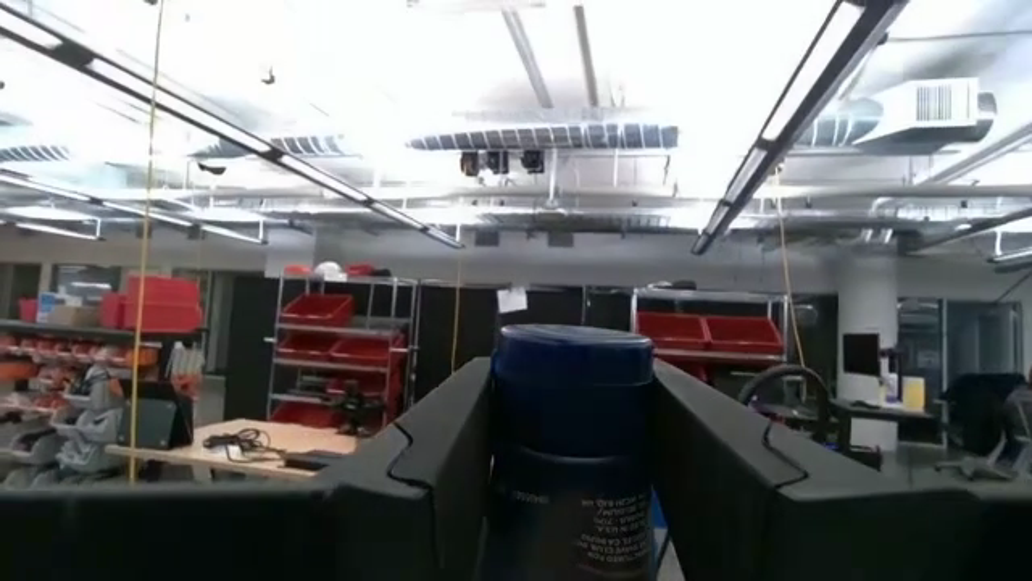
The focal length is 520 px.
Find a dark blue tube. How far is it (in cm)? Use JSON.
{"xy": [568, 517], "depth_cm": 8.8}
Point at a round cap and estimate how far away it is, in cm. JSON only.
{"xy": [550, 354], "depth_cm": 9.2}
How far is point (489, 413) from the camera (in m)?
0.093
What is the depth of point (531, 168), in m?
4.235
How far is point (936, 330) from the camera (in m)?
4.869
